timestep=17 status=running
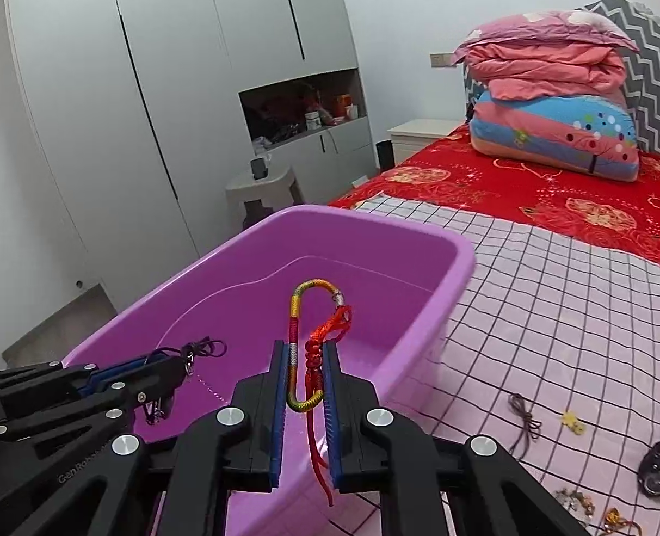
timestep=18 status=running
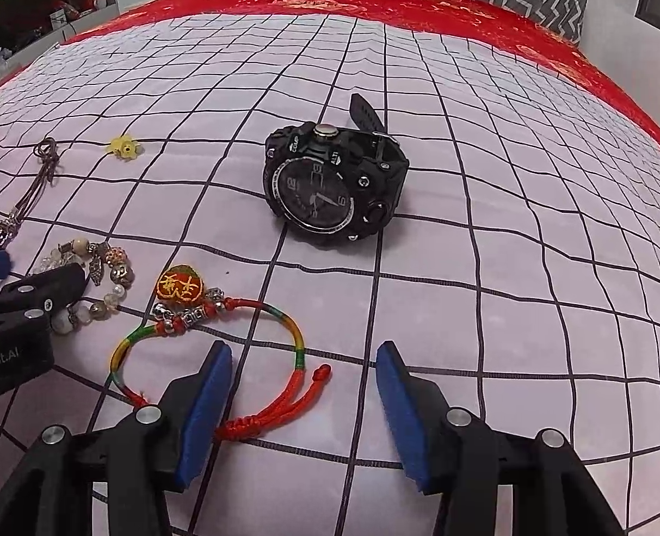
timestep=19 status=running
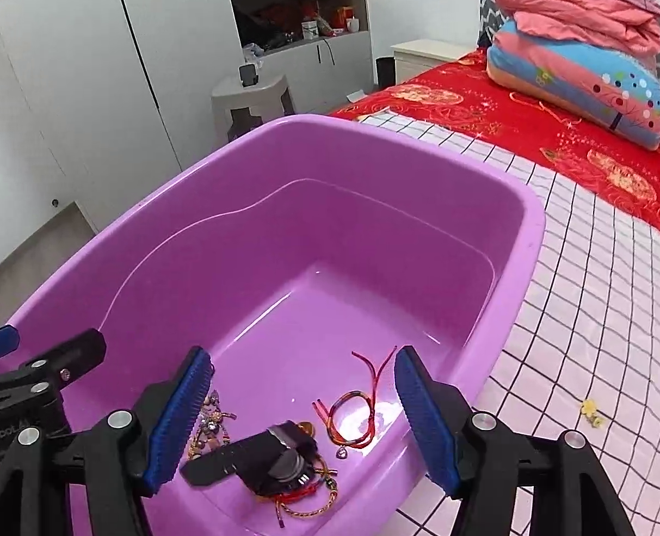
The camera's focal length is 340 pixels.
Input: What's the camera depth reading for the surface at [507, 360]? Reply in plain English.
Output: The depth of the surface at [507, 360] is 0.31 meters.
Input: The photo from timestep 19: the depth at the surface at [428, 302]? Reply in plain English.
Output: The surface at [428, 302] is at a depth of 0.32 meters.
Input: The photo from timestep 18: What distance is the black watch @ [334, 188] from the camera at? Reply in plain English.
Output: The black watch @ [334, 188] lies at roughly 0.13 meters from the camera.
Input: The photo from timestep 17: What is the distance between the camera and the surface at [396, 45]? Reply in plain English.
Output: The estimated depth of the surface at [396, 45] from the camera is 1.83 meters.
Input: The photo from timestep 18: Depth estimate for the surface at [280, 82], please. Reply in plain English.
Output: The surface at [280, 82] appears at a camera distance of 0.25 meters.
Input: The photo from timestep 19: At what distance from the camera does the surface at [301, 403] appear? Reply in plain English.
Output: From the lens, the surface at [301, 403] is about 0.30 meters away.
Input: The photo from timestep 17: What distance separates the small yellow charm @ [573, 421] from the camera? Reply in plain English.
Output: The scene depth at the small yellow charm @ [573, 421] is 0.28 meters.
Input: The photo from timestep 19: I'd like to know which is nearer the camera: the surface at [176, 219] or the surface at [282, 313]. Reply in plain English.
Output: Comparing the surface at [176, 219] and the surface at [282, 313], the smaller distance from the camera belongs to the surface at [176, 219].
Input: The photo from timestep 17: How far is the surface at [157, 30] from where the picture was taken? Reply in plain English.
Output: The range from the camera to the surface at [157, 30] is 1.11 meters.
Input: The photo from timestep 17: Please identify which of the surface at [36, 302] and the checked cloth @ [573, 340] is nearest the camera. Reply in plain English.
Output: Of the surface at [36, 302] and the checked cloth @ [573, 340], the one in front from the camera's view is the checked cloth @ [573, 340].
